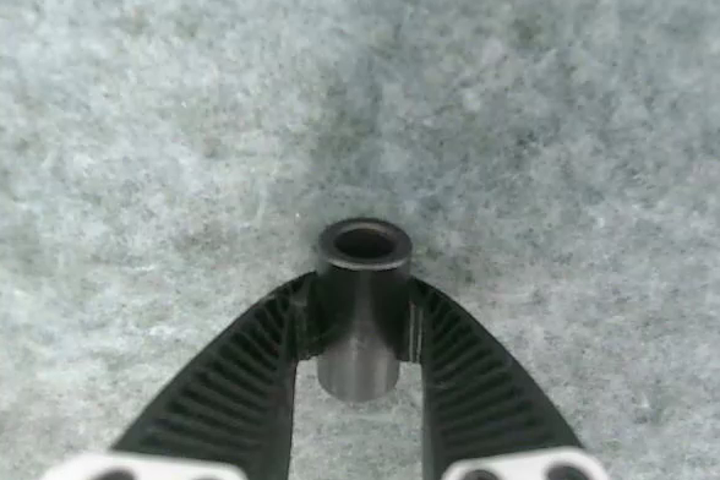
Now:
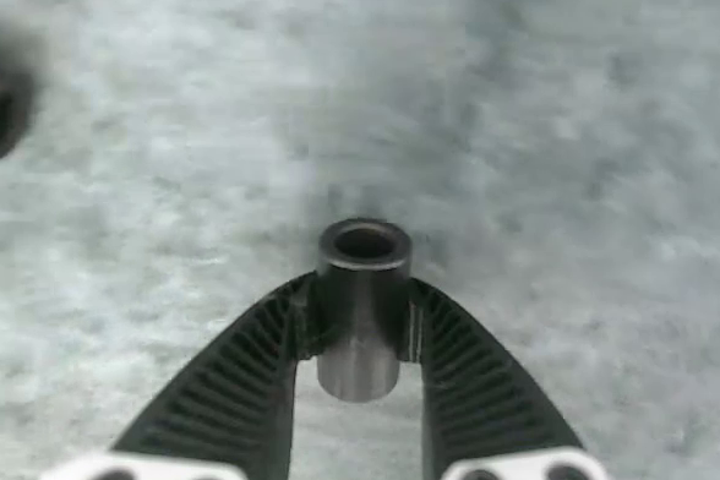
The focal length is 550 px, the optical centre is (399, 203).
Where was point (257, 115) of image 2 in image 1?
[170, 116]
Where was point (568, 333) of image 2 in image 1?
[518, 311]
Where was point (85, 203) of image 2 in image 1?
[17, 218]
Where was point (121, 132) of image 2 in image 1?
[40, 145]
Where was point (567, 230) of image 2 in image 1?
[502, 207]
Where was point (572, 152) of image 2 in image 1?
[495, 125]
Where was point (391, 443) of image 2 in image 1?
[354, 433]
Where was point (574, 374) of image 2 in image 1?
[531, 351]
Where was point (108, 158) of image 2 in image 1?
[32, 172]
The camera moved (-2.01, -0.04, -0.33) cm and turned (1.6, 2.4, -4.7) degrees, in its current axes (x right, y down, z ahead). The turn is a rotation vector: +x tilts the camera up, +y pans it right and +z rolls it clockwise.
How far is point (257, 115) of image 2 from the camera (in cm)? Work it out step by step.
Match in image 1: (170, 116)
Lens distortion: small
With the camera's turn undone = (170, 116) rotated by (-1.6, -2.4, 4.7) degrees = (151, 111)
Parallax in x = 151 - 257 = -106 px
Pixels from centre = 151 - 399 = -248 px
Depth = (focal length * move right - pixels from centre * move ahead) / parallax = (550 * (-2.01) - (-248) * (-0.33)) / (-106) = (-1105.5 - 81.84) / (-106) = -1187.34 / (-106) = 11.2 cm
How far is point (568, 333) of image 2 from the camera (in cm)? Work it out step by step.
Match in image 1: (518, 311)
Lens distortion: small
With the camera's turn undone = (518, 311) rotated by (-1.6, -2.4, 4.7) degrees = (485, 335)
Parallax in x = 485 - 568 = -83 px
Pixels from centre = 485 - 399 = 86 px
Depth = (focal length * move right - pixels from centre * move ahead) / parallax = (550 * (-2.01) - 86 * (-0.33)) / (-83) = (-1105.5 - (-28.38)) / (-83) = -1077.12 / (-83) = 13.0 cm
